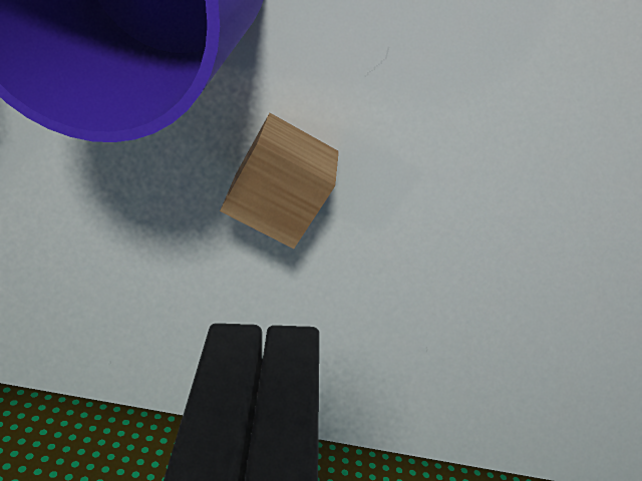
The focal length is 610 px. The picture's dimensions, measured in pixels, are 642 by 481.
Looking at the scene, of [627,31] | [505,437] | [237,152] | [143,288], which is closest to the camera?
[627,31]

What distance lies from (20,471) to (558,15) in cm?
69.5

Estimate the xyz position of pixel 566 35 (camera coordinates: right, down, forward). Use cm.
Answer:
(8.8, -7.3, 21.9)

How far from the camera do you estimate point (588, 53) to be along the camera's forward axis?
22.2 cm

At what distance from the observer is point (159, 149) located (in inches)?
9.95

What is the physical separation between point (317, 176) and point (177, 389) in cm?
16.6

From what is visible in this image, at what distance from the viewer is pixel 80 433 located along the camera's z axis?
2.362 ft

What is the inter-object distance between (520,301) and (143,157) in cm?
17.9

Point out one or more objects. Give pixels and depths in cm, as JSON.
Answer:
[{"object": "cube", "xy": [282, 181], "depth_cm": 22.1}]

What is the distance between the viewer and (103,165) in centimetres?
25.8

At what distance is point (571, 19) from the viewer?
216 mm

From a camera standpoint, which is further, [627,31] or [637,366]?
[637,366]

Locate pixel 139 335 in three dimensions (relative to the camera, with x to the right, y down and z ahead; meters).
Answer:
(-0.091, 0.048, 0.307)

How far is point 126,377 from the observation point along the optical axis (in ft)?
1.06

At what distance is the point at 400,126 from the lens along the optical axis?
9.48 inches

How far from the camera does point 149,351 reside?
31.2 centimetres

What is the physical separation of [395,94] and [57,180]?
148mm

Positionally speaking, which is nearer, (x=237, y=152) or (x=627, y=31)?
(x=627, y=31)
